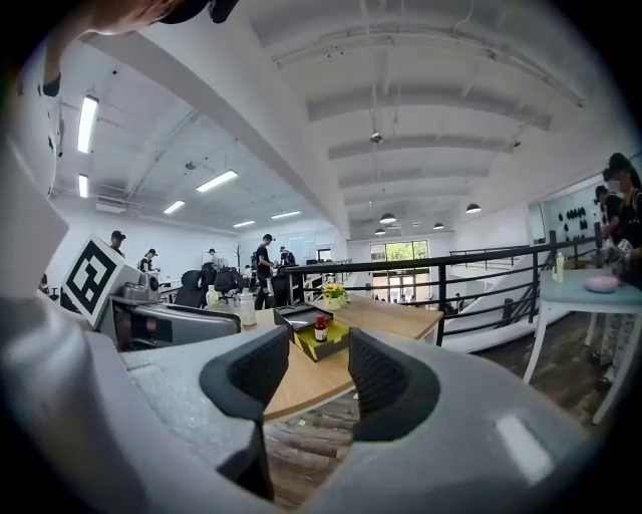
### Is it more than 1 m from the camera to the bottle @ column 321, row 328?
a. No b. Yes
a

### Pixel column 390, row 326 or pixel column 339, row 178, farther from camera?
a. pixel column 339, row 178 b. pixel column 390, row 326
a

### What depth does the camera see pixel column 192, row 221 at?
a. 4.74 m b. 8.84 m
a

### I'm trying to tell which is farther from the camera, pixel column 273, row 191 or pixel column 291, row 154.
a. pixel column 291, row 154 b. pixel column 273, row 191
b

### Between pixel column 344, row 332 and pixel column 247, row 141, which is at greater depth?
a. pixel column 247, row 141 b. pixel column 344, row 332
a

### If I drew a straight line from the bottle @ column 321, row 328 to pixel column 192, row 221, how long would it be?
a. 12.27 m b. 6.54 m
b

